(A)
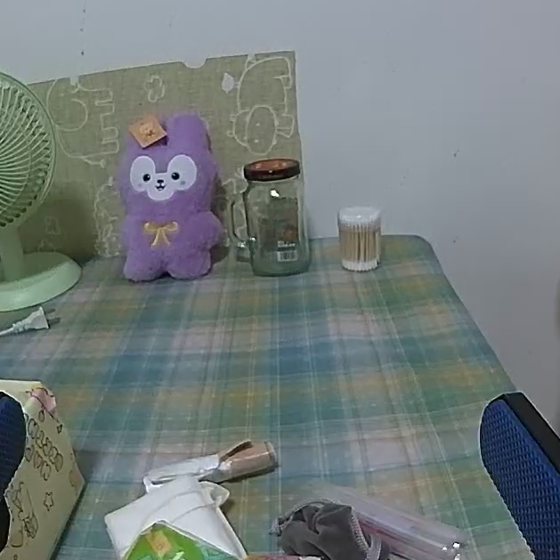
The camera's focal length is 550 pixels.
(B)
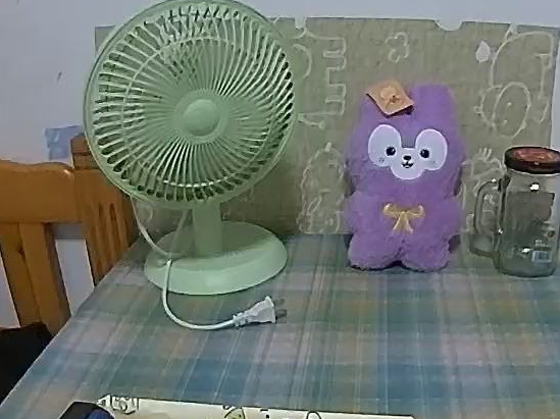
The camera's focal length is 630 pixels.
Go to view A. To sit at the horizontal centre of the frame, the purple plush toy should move right.
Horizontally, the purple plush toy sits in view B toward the right.
